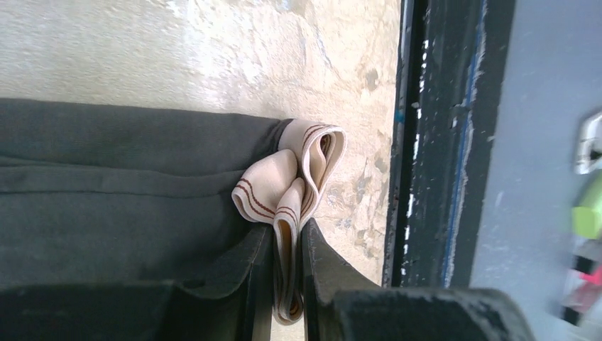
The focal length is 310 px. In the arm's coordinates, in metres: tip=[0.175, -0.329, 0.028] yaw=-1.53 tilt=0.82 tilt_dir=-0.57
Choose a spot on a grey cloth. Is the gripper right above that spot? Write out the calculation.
Grey cloth: at (120, 174)
Spot straight below the gripper: (271, 210)
Offset right in the picture ≈ -0.068 m
Offset up in the picture ≈ 0.029 m
Picture right, in the arm's axes = (cos(yaw), sin(yaw)) = (cos(-1.53), sin(-1.53)) = (0.041, -0.999)
Picture up, in the arm's axes = (-sin(yaw), cos(yaw)) = (0.999, 0.041)
Move = offset right × picture right + offset up × picture up = -0.068 × (0.041, -0.999) + 0.029 × (0.999, 0.041) = (0.026, 0.069) m
Target = tip + move = (0.175, -0.329) + (0.026, 0.069) = (0.201, -0.260) m
Distance to move = √(0.026² + 0.069²) = 0.074 m
Lined up (within 0.02 m)? 0.074 ≥ 0.02, so no
